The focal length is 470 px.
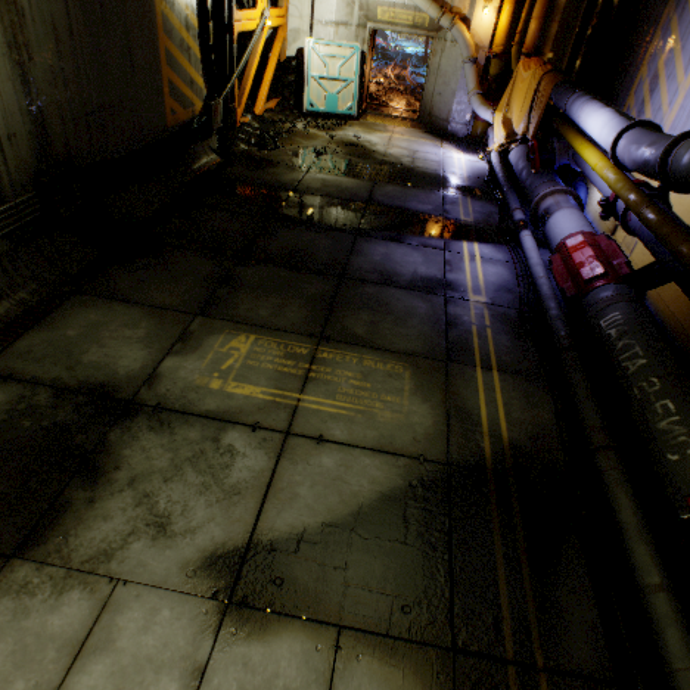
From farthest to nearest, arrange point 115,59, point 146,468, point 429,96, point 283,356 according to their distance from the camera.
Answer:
point 429,96, point 115,59, point 283,356, point 146,468

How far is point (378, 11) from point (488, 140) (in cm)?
500

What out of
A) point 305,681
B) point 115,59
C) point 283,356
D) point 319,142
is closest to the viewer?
point 305,681

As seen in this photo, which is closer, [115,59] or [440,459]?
[440,459]

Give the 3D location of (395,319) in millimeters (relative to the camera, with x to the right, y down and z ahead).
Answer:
(670, -342, 6062)

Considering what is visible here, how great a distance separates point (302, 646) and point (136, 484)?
69.7 inches

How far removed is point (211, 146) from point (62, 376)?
23.4 ft

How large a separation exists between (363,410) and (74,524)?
2529mm

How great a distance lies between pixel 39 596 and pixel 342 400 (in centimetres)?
275

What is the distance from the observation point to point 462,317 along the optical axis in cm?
626

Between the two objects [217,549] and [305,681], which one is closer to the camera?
[305,681]

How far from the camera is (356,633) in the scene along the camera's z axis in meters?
3.16

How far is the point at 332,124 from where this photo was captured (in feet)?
45.3

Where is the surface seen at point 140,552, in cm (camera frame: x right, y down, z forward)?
(-142, 144, 343)

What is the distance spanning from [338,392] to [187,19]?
7.57 metres

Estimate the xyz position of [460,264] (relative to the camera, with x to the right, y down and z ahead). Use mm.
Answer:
(1881, -1305, 7495)

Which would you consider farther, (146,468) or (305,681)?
(146,468)

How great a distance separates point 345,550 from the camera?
3582mm

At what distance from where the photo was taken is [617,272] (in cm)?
607

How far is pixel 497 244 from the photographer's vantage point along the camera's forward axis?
831cm

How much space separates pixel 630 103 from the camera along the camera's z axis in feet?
27.6

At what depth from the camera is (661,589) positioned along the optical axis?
10.7ft

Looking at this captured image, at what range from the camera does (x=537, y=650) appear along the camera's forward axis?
3175 mm
